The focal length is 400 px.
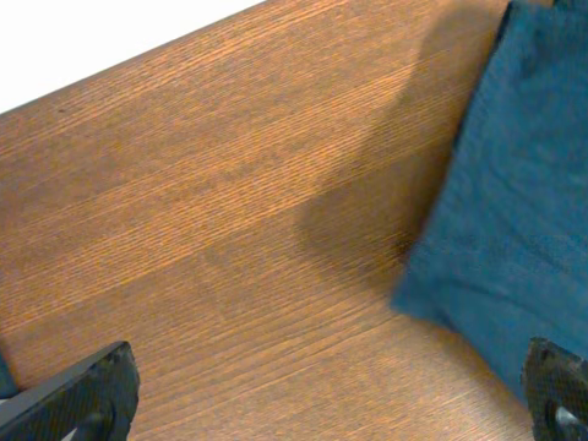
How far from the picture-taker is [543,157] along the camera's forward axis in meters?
0.268

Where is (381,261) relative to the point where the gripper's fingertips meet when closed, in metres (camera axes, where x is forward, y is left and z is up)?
(0.180, -0.053, 0.005)

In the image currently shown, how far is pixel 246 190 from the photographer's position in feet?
0.940

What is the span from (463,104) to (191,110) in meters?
0.196

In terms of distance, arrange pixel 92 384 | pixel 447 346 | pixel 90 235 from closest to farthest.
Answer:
pixel 92 384
pixel 447 346
pixel 90 235

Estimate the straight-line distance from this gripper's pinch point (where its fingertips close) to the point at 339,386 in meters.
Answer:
0.195

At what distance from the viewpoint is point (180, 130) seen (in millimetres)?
294

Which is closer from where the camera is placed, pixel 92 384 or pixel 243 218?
pixel 92 384

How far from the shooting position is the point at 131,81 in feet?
0.982

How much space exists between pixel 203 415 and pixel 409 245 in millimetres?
184

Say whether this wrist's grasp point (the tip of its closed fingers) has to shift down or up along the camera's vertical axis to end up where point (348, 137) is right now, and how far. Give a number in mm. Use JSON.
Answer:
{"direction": "up", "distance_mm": 93}

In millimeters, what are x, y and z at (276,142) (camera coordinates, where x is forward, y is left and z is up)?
(287, 12, 55)

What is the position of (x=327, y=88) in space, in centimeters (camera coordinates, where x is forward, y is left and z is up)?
(28.6, -2.5, 9.5)

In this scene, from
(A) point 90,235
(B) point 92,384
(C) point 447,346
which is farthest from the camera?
(A) point 90,235

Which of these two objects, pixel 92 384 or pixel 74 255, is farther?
pixel 74 255

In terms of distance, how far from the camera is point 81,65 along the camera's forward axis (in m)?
0.291

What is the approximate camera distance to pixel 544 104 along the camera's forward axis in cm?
26.9

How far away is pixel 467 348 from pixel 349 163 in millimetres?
153

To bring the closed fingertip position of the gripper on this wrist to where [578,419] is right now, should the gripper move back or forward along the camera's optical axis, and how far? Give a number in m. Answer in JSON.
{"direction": "back", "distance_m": 0.024}

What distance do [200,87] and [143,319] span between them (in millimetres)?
169

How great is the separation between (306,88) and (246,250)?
0.124m

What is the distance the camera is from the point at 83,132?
300mm

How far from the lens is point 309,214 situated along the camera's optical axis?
28.1 cm

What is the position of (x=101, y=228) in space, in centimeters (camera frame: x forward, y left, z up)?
(29.4, 13.5, -0.6)

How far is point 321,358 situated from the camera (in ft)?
0.897
